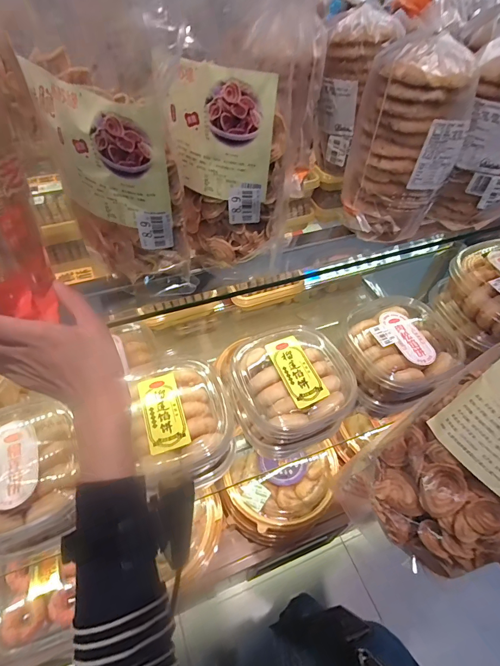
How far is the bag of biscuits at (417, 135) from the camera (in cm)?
40.1
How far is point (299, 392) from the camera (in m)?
0.50
